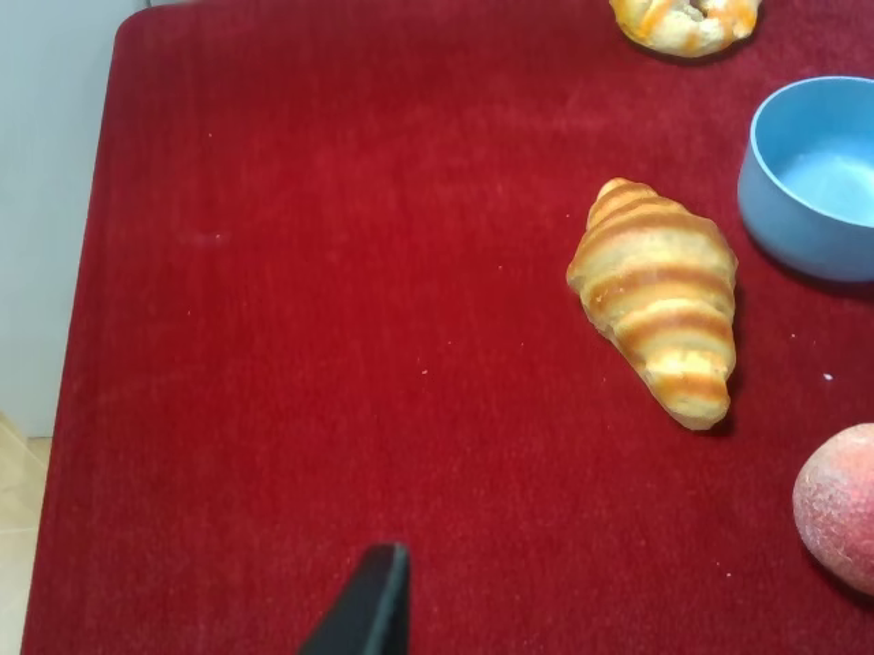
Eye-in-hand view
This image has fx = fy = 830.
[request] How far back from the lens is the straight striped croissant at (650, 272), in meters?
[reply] 0.382 m
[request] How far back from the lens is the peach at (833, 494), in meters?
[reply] 0.312 m
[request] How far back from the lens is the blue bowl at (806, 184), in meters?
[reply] 0.486 m
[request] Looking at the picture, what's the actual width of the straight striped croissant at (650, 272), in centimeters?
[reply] 7.1 cm
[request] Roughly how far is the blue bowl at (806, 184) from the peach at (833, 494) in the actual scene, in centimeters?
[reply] 23.7 cm
